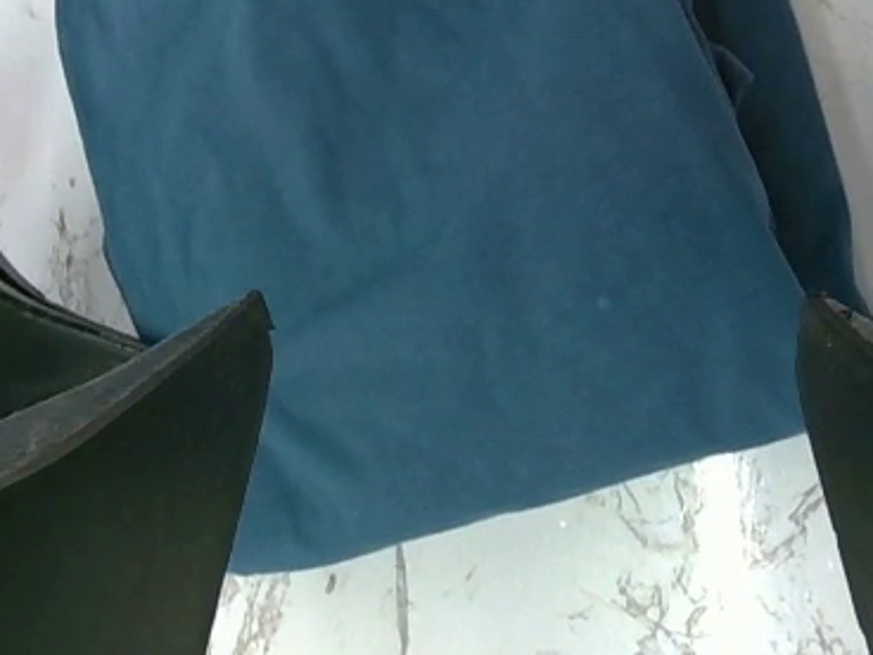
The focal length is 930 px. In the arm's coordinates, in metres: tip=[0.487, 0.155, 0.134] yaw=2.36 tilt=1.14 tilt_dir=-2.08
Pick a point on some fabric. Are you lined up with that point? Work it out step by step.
Fabric: pixel (413, 86)
Where the gripper would land if it went straight down: (707, 342)
Error right in the image: about -0.078 m
Error up in the image: about 0.073 m
Image right, in the arm's axes = (cos(yaw), sin(yaw)) = (cos(2.36), sin(2.36)) = (-0.710, 0.704)
Image up, in the arm's axes = (-sin(yaw), cos(yaw)) = (-0.704, -0.710)
Move = error right * image right + error up * image up = -0.078 * (-0.710, 0.704) + 0.073 * (-0.704, -0.710) = (0.004, -0.107) m
Goal = tip + move = (0.487, 0.155) + (0.004, -0.107) = (0.491, 0.048) m
Length of the move = sqrt(0.004^2 + (-0.107)^2) = 0.107 m
Lined up (within 0.02 m)? 0.107 >= 0.02, so no
